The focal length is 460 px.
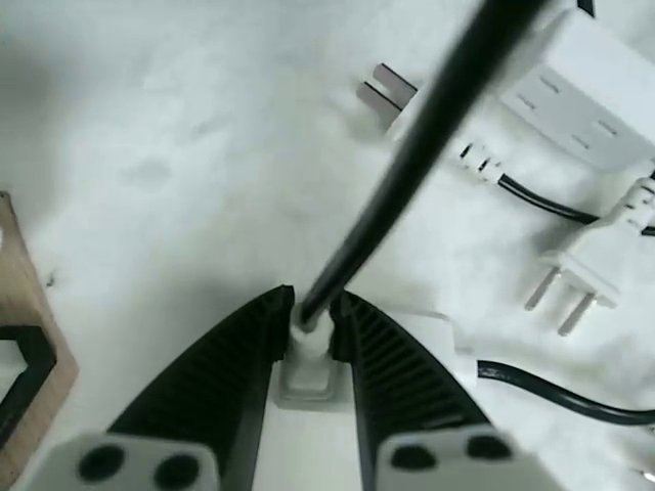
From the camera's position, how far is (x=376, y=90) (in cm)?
14.6

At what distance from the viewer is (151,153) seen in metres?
0.153

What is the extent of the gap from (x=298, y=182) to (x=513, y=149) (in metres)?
0.072

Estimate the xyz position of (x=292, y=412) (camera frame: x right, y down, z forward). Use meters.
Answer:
(-0.009, 0.052, 0.140)

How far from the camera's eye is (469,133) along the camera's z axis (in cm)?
15.4

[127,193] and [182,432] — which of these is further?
[127,193]

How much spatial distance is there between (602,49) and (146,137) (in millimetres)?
138

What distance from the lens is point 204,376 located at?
9.7 cm

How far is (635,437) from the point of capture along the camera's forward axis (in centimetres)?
13.9

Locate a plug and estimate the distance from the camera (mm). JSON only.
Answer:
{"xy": [305, 373], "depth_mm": 126}

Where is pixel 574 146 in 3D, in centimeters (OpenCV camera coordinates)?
(8.1, -3.0, 14.9)

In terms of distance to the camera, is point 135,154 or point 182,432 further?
point 135,154

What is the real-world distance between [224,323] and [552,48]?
11.4 centimetres

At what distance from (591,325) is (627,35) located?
0.338 ft

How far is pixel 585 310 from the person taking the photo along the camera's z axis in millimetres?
139

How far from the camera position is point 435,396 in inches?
3.61

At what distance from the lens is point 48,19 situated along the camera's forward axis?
16.1cm

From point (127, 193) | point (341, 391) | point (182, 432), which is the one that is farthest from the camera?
point (127, 193)
